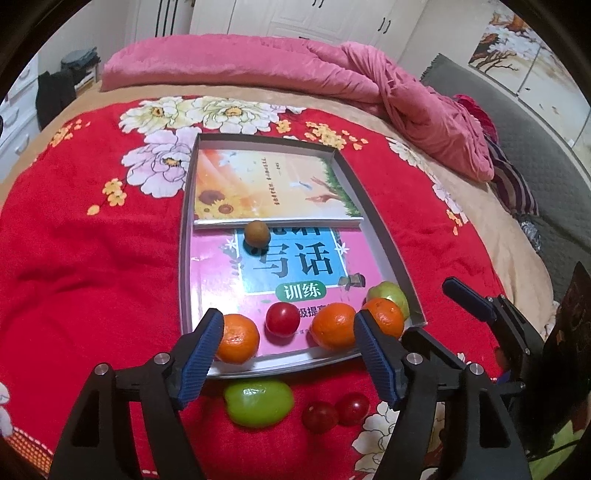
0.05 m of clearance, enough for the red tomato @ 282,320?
Yes.
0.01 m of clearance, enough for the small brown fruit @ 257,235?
No.
